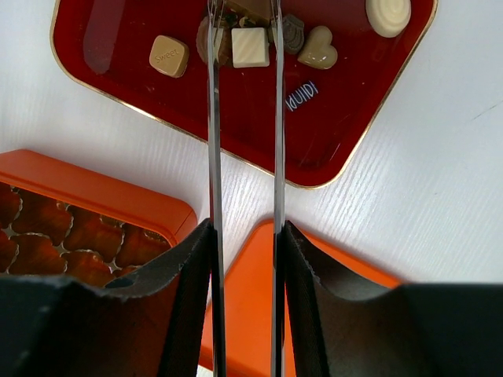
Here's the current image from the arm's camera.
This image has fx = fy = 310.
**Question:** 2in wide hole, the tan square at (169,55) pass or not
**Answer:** yes

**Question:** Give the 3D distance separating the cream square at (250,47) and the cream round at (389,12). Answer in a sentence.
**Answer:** The distance from the cream square at (250,47) to the cream round is 3.8in.

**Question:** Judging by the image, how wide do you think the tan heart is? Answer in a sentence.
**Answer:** A gripper closing on the tan heart needs an opening of about 1.0in.

